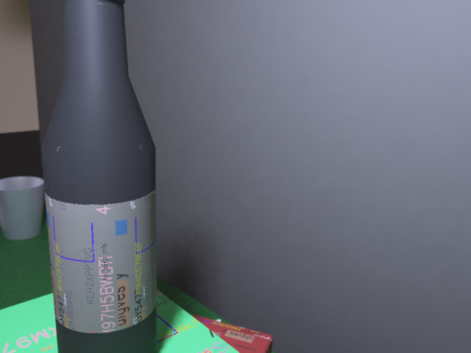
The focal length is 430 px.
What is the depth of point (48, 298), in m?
0.34
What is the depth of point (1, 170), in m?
3.34
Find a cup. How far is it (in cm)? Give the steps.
Pixel: (21, 207)
Opposite edges: (22, 176), (22, 239)
Size in pixels = 239 − 176 = 63 px
True size ≈ 9.8 cm
Depth = focal length × true size / size in pixels = 430 × 9.8 / 63 = 66.9 cm
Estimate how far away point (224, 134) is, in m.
0.52
